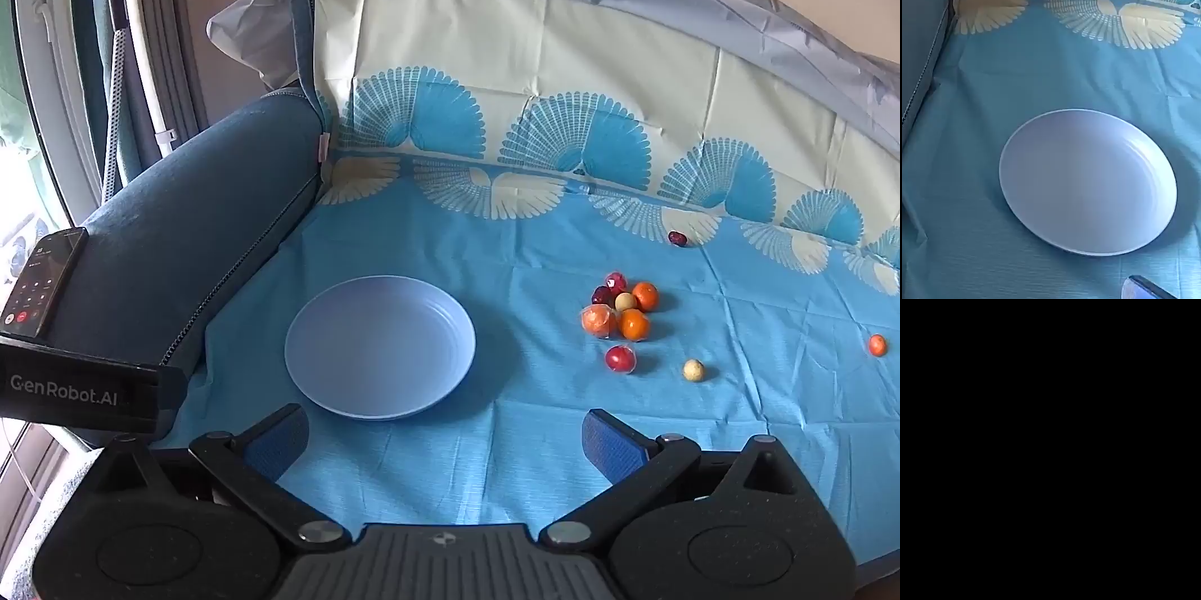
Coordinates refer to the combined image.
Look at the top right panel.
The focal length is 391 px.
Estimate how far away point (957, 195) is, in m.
0.424
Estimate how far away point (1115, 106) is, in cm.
52.1
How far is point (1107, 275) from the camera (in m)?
0.370
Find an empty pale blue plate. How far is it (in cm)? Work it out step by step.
Pixel: (1088, 183)
Edge pixels: (1000, 158), (1175, 206)
Apparent size = √((1175 - 1000)² + (206 - 158)²) = 181 px
True size ≈ 20.2 cm
Distance = focal length · true size / apparent size = 391 · 20.2 / 181 = 43.6 cm
